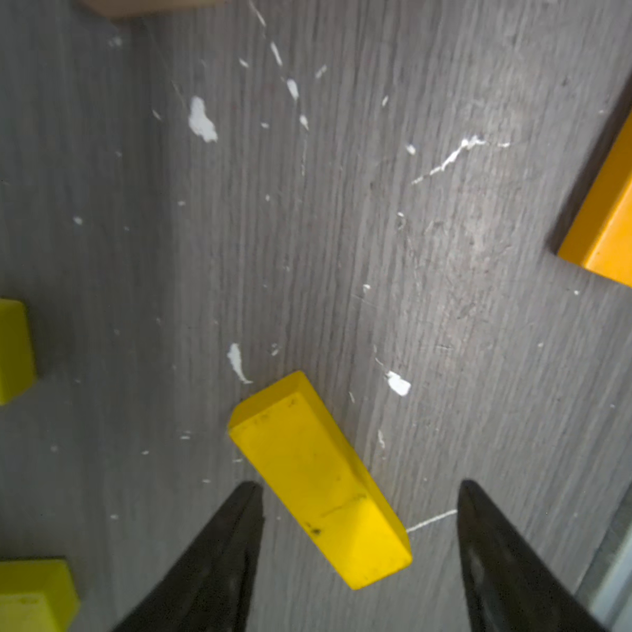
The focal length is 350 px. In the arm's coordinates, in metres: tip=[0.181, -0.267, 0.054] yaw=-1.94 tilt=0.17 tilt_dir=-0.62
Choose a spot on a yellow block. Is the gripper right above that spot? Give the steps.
Yellow block: pixel (317, 475)
Going straight down, the gripper lands at: (346, 409)
Offset right in the image ~ -0.011 m
Offset up in the image ~ -0.016 m
Image right, in the arm's axes = (cos(yaw), sin(yaw)) = (cos(-1.94), sin(-1.94)) = (-0.361, -0.933)
Image up, in the arm's axes = (-sin(yaw), cos(yaw)) = (0.933, -0.361)
Move = offset right * image right + offset up * image up = -0.011 * (-0.361, -0.933) + (-0.016) * (0.933, -0.361) = (-0.011, 0.016) m
New position = tip + move = (0.181, -0.267) + (-0.011, 0.016) = (0.170, -0.251) m
Length of the move = sqrt((-0.011)**2 + 0.016**2) = 0.019 m
Lined up (within 0.02 m)? 0.019 < 0.02, so yes
